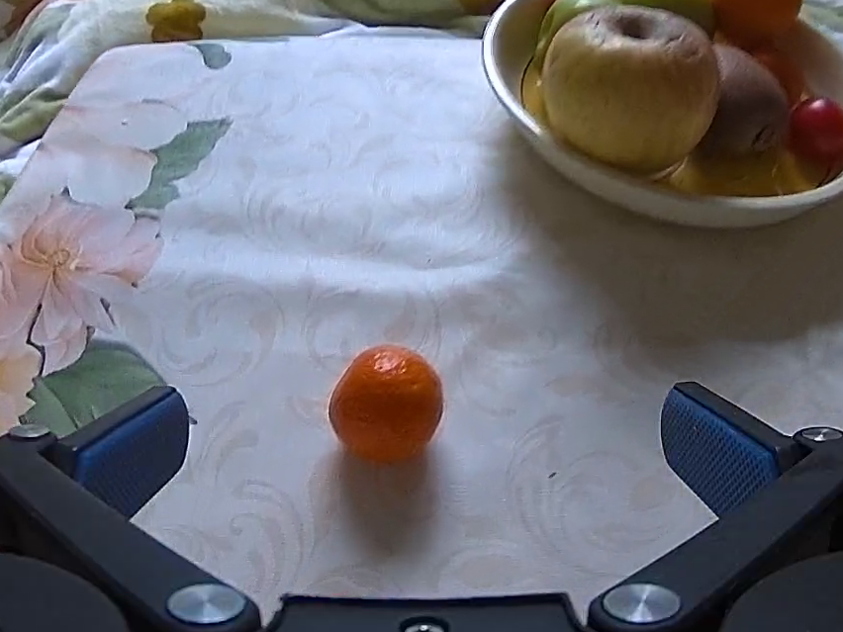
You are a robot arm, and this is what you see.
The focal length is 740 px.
Let me know whether the small orange seen at (388, 401) exceeds 1 centimetre in width. -> Yes.
The small orange seen at (388, 401) and the cream bowl seen at (833, 75): which is further from the camera? Tell me briefly. -> The cream bowl, it's more distant.
